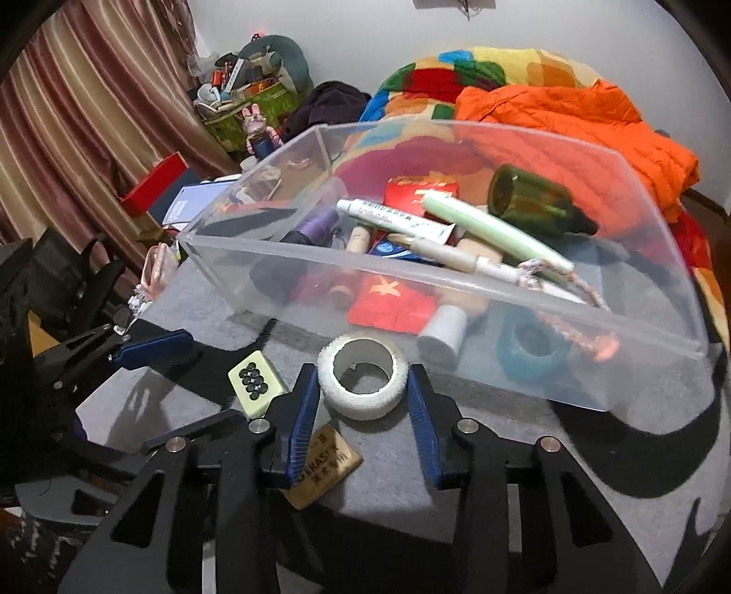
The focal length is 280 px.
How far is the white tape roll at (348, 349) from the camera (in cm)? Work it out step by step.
Physical size ≈ 3.9 cm
Opposite edges: (362, 333), (362, 420)
Apparent size = 420 - 333 = 87 px
Depth = focal length · physical size / apparent size = 280 · 3.9 / 87 = 12.6 cm
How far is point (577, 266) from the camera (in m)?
0.15
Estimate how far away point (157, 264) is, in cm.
57.1
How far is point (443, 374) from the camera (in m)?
0.13
